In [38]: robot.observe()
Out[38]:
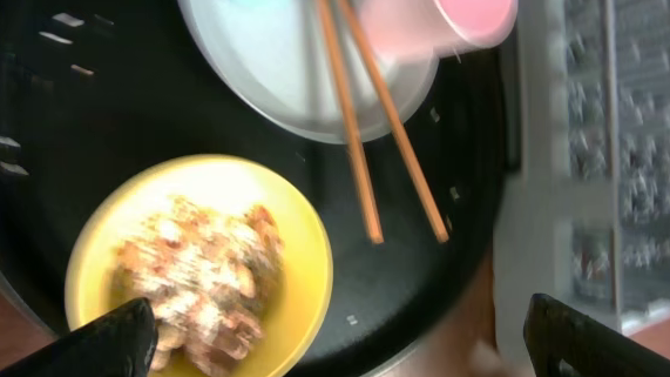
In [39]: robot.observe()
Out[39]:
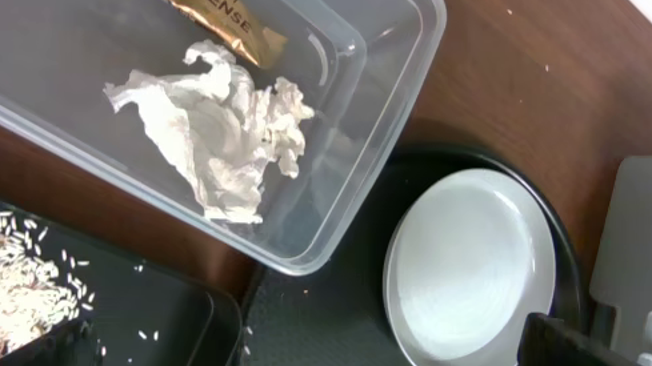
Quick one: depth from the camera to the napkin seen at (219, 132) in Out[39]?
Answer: 0.266 m
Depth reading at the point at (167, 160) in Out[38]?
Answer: 0.221 m
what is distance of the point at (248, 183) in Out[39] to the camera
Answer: 0.253 m
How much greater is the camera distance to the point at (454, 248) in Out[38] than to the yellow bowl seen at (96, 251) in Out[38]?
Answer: 0.145 m
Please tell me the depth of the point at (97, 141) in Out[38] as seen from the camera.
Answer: 0.204 m
